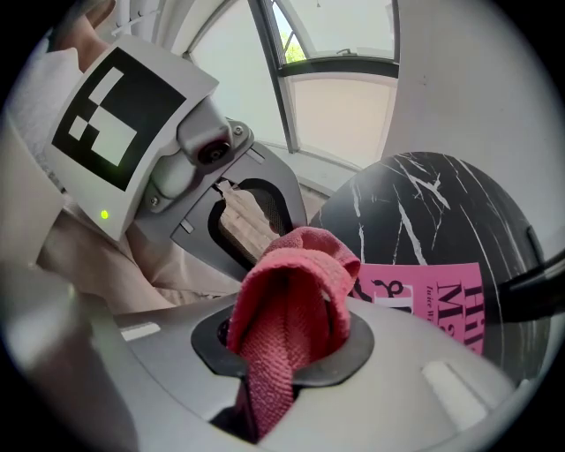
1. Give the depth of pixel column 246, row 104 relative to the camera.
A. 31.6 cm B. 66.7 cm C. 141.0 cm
C. 141.0 cm
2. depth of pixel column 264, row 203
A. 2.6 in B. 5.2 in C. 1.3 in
B. 5.2 in
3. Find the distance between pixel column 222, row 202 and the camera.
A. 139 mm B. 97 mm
B. 97 mm
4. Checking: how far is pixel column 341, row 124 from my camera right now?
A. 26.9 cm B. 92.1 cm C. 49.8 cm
B. 92.1 cm
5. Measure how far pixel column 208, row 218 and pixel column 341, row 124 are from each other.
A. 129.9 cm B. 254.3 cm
A. 129.9 cm
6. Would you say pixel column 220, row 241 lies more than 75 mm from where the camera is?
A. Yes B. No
A. Yes
